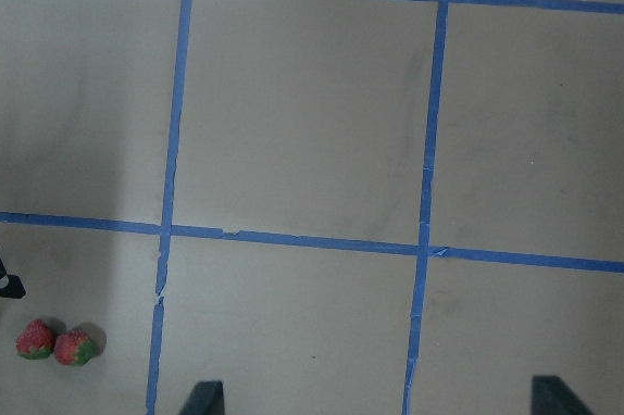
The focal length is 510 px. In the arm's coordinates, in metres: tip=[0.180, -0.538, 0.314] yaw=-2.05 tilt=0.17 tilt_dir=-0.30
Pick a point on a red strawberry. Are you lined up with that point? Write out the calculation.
Red strawberry: at (36, 340)
Spot straight below the gripper: (364, 290)
Error right in the picture ≈ -0.300 m
Error up in the picture ≈ -0.038 m
Picture right, in the arm's axes = (cos(yaw), sin(yaw)) = (cos(-2.05), sin(-2.05)) = (-0.461, -0.887)
Picture up, in the arm's axes = (-sin(yaw), cos(yaw)) = (0.887, -0.461)
Move = error right × picture right + error up × picture up = -0.300 × (-0.461, -0.887) + (-0.038) × (0.887, -0.461) = (0.105, 0.284) m
Goal = tip + move = (0.180, -0.538) + (0.105, 0.284) = (0.285, -0.254) m
Distance to move = √(0.105² + 0.284²) = 0.303 m
Lined up (within 0.02 m)? 0.303 ≥ 0.02, so no
